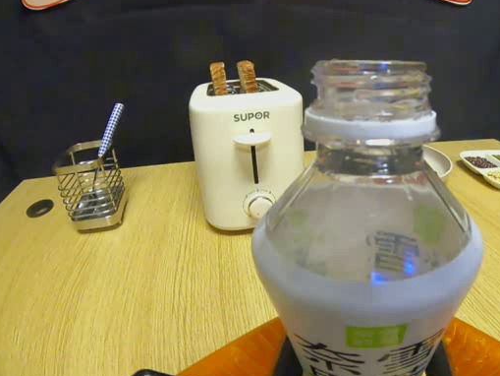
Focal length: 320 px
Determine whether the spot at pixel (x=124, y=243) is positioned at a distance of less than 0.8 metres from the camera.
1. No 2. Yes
2.
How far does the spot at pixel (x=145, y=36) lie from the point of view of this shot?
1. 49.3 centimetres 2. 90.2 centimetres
1.
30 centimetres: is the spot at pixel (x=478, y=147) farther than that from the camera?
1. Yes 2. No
1.
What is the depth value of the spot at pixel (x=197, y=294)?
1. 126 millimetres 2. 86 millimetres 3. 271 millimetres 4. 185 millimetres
3.
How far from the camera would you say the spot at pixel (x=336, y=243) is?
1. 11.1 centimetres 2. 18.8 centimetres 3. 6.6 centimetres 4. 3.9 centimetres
3.
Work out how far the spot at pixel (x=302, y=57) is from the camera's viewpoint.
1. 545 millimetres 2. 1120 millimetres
1.
